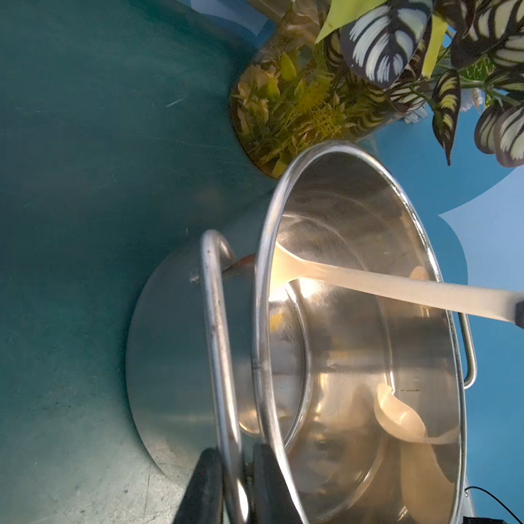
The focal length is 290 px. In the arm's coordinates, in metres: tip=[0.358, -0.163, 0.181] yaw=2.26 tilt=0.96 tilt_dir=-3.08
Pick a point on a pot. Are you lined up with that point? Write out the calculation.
Pot: at (272, 406)
Spot straight below the gripper: (241, 440)
Error right in the image ≈ 0.011 m
Error up in the image ≈ 0.009 m
Image right, in the arm's axes = (cos(yaw), sin(yaw)) = (cos(2.26), sin(2.26)) = (-0.636, 0.772)
Image up, in the arm's axes = (-sin(yaw), cos(yaw)) = (-0.772, -0.636)
Move = error right × image right + error up × image up = 0.011 × (-0.636, 0.772) + 0.009 × (-0.772, -0.636) = (-0.014, 0.003) m
New position = tip + move = (0.358, -0.163) + (-0.014, 0.003) = (0.344, -0.160) m
Distance to move = √((-0.014)² + 0.003²) = 0.014 m
Lined up (within 0.02 m)? 0.014 < 0.02, so yes
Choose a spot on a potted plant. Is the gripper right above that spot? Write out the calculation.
Potted plant: at (353, 62)
Spot straight below the gripper: (241, 440)
Error right in the image ≈ 0.098 m
Error up in the image ≈ 0.211 m
Image right, in the arm's axes = (cos(yaw), sin(yaw)) = (cos(2.26), sin(2.26)) = (-0.636, 0.772)
Image up, in the arm's axes = (-sin(yaw), cos(yaw)) = (-0.772, -0.636)
Move = error right × image right + error up × image up = 0.098 × (-0.636, 0.772) + 0.211 × (-0.772, -0.636) = (-0.225, -0.059) m
New position = tip + move = (0.358, -0.163) + (-0.225, -0.059) = (0.133, -0.222) m
Distance to move = √((-0.225)² + (-0.059)²) = 0.233 m
Lined up (within 0.02 m)? 0.233 ≥ 0.02, so no
